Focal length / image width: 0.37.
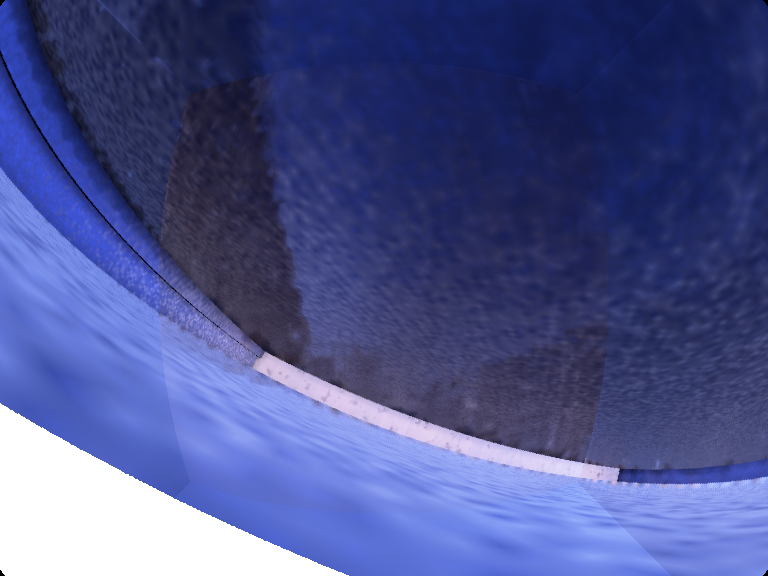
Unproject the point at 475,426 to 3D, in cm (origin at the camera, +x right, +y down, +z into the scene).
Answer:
(29.0, 44.0, 80.7)

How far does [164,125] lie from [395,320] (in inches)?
9.50

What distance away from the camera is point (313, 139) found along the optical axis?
111 mm

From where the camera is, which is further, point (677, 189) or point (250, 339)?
point (250, 339)

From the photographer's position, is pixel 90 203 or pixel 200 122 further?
pixel 90 203

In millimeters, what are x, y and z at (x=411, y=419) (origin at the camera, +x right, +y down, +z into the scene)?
(132, 633, 1279)

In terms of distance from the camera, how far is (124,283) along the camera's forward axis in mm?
352

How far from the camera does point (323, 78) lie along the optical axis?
8.3 centimetres

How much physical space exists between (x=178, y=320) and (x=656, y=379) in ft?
2.712

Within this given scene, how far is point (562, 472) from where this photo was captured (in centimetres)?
125.8

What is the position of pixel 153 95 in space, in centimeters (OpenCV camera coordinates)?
(-13.8, -11.5, 10.4)

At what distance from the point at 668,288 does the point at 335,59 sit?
17.5cm

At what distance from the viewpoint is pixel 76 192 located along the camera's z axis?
0.654 ft

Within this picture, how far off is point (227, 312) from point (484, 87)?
2.524ft

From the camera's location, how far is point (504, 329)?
193 mm

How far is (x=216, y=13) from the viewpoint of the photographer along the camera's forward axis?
60 millimetres

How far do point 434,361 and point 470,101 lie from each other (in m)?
0.290

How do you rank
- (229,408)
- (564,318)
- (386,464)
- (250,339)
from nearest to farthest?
1. (229,408)
2. (386,464)
3. (564,318)
4. (250,339)

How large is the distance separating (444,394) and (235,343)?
803 millimetres

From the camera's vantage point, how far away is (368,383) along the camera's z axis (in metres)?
0.721

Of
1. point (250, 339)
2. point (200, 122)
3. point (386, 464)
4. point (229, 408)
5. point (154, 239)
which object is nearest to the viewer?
point (229, 408)

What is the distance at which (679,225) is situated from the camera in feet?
0.218
